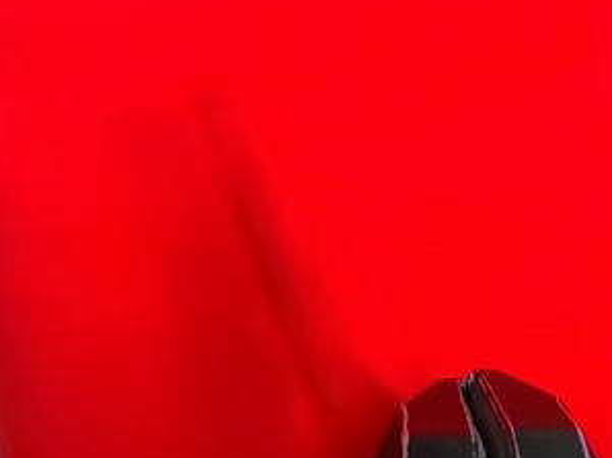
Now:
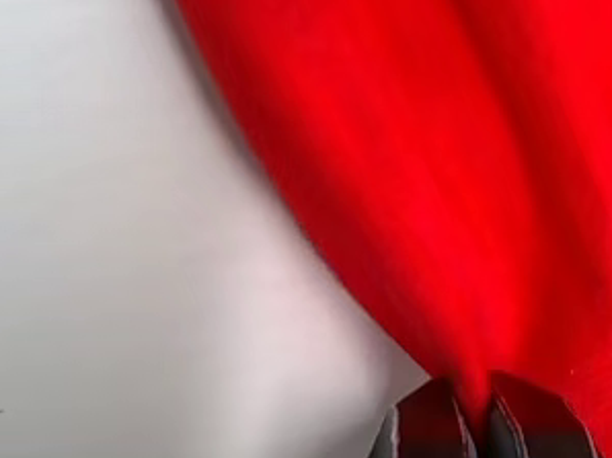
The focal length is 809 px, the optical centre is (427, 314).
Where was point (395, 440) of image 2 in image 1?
on the gripper
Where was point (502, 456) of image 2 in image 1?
on the gripper
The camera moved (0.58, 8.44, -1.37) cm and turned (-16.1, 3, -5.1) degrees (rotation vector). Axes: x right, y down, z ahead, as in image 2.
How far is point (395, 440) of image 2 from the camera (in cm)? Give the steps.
Match in image 1: it moves with the camera, so can't triangulate
Estimated depth ≈ 7.7 cm
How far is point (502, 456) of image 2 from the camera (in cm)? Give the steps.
Match in image 1: it moves with the camera, so can't triangulate
Estimated depth ≈ 7.5 cm
